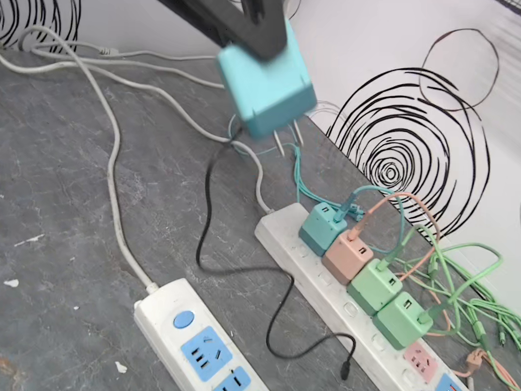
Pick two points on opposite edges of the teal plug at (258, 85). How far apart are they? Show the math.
Real size ≈ 4.1 cm
Edge pixels: (231, 97), (305, 65)
Size in the image = √((305 - 231)² + (97 - 65)²) = 81 px
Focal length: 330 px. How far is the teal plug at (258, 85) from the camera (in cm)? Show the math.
Distance from the camera = focal length × real size / size in the image = 330 × 4.1 / 81 = 16.7 cm
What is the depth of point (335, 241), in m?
0.380
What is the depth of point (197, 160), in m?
0.485
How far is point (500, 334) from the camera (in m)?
0.490
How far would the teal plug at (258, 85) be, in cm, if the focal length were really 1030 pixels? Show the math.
Distance from the camera = focal length × real size / size in the image = 1030 × 4.1 / 81 = 52.1 cm
